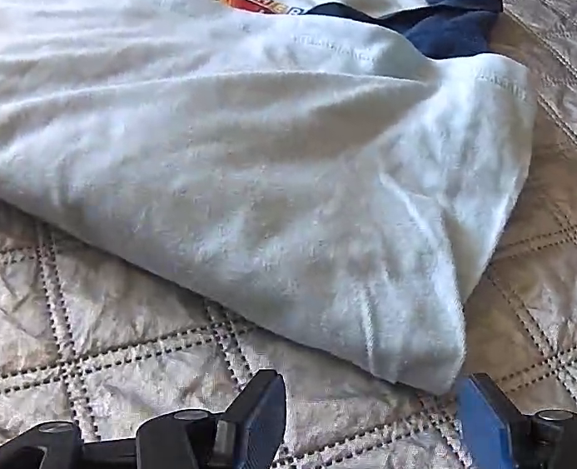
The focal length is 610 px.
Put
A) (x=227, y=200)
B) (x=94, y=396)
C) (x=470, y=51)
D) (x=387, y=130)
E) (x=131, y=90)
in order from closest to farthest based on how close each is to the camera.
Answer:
(x=94, y=396) → (x=227, y=200) → (x=131, y=90) → (x=387, y=130) → (x=470, y=51)

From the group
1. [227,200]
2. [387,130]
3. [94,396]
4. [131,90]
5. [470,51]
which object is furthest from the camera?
[470,51]

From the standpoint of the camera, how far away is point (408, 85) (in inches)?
10.58

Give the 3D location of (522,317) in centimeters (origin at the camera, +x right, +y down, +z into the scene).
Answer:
(8.3, 3.0, 21.1)

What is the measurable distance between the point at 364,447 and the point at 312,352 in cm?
3.5

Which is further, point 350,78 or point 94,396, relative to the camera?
point 350,78

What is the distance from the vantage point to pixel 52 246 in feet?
0.694

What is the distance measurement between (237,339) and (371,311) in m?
0.044

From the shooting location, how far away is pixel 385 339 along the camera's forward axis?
0.584 ft

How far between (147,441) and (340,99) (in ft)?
0.622

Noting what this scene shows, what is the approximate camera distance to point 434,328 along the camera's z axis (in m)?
0.181

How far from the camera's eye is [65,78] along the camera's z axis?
0.812 feet

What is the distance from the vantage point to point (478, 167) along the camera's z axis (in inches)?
9.50

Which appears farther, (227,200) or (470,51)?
(470,51)

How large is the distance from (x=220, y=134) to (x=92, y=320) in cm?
7.7

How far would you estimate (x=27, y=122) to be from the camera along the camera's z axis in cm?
21.1

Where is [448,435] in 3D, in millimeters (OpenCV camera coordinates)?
(48, 61, 178)

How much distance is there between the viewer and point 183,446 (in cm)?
8.5

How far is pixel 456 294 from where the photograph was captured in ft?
0.630

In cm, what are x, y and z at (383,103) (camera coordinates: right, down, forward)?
(4.0, -5.6, 25.8)

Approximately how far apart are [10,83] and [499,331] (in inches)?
8.45

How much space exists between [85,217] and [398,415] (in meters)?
0.116

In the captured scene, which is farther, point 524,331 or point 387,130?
point 387,130
